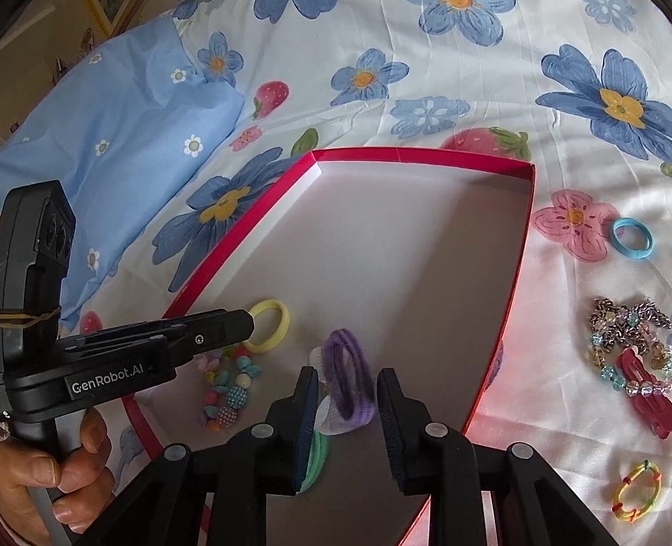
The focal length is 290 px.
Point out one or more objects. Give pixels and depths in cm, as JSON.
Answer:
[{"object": "red box", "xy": [478, 247], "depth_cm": 16.8}]

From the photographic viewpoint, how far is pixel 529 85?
296mm

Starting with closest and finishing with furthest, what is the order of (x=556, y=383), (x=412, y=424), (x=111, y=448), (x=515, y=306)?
(x=412, y=424) → (x=556, y=383) → (x=515, y=306) → (x=111, y=448)

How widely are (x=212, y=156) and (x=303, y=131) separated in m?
0.24

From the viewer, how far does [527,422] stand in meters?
0.10

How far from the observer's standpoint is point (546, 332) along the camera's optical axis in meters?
0.13

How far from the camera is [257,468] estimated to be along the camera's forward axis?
0.199 feet

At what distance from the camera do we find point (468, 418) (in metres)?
0.09

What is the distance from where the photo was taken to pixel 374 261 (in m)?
0.19

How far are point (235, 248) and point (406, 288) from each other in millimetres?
149

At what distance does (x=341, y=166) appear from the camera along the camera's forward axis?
0.907 feet

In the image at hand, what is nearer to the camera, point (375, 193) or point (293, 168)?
point (375, 193)

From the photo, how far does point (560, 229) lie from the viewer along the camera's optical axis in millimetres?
172

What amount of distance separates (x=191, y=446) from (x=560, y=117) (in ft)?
1.63

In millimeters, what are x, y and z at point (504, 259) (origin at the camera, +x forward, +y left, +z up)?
(154, -100, 10)

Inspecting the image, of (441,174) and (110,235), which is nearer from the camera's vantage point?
(441,174)

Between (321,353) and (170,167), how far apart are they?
0.57m

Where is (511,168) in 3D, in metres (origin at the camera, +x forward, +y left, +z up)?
(0.178, -0.128, 0.080)
